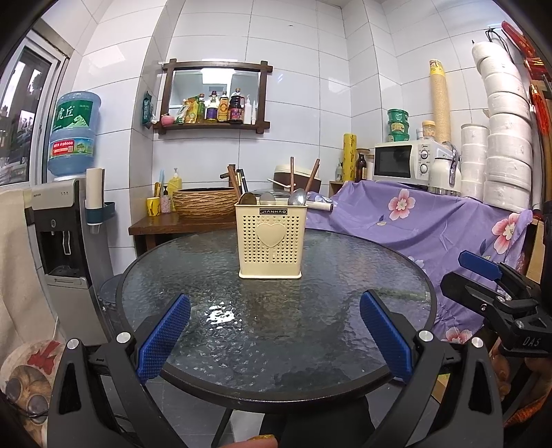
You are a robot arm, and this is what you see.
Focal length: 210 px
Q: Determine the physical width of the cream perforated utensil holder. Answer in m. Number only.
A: 0.132
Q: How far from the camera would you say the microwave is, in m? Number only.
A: 0.977
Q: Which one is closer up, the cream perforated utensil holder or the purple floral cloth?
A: cream perforated utensil holder
